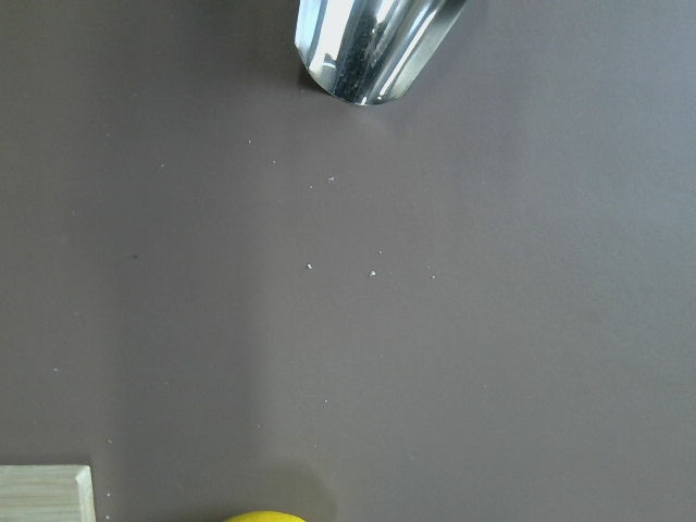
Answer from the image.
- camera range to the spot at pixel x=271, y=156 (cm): 31
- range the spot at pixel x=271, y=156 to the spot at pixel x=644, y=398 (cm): 29
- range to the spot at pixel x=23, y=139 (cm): 30
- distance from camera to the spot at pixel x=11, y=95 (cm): 30
